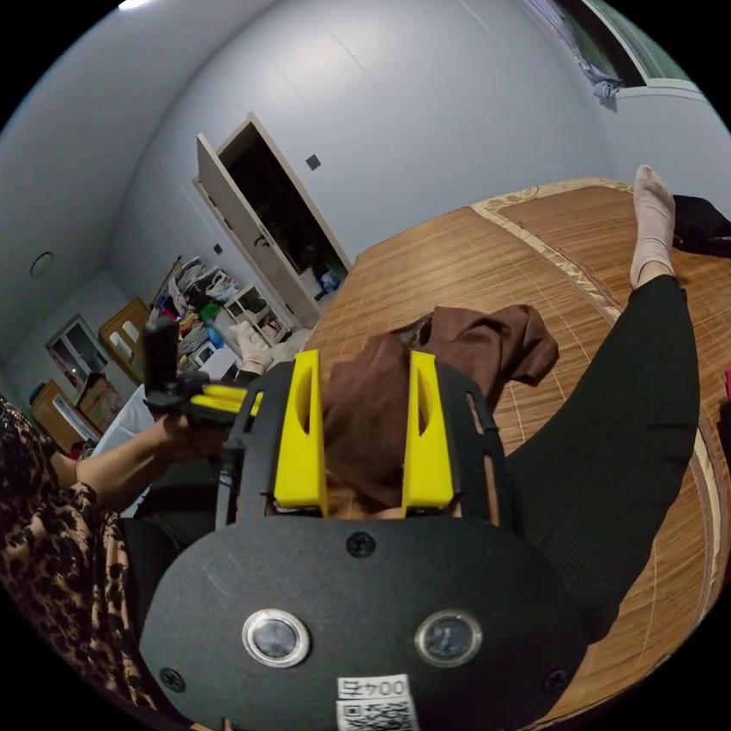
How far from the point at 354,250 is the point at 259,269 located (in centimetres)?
131.7

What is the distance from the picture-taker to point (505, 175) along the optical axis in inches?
56.36

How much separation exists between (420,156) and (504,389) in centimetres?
217.7

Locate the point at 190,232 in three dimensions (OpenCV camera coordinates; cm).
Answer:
(-249.1, -187.0, 257.0)

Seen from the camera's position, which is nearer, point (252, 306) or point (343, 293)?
point (343, 293)

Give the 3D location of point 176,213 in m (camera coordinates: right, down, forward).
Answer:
(-2.725, -2.167, 2.381)

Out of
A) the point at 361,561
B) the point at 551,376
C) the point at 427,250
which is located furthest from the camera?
the point at 427,250

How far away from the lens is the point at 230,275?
2.902 m

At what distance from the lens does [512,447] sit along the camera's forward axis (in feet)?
0.923

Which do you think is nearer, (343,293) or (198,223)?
(343,293)

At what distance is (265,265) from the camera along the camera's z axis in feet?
8.118

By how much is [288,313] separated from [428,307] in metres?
2.828

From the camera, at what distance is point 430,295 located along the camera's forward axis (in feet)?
2.315

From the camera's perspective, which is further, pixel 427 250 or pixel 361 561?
pixel 427 250

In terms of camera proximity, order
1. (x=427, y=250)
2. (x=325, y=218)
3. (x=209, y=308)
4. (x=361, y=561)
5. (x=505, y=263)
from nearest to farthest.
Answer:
(x=361, y=561)
(x=505, y=263)
(x=427, y=250)
(x=325, y=218)
(x=209, y=308)

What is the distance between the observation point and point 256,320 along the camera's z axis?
9.458 feet

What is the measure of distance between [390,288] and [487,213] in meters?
0.830

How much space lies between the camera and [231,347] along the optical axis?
287.4 centimetres

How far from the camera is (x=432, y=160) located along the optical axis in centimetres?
154.1

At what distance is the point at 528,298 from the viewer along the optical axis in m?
0.462

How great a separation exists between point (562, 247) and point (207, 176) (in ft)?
10.528

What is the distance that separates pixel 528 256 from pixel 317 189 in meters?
2.219

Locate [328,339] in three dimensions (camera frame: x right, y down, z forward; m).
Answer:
(-0.132, -0.093, 0.832)
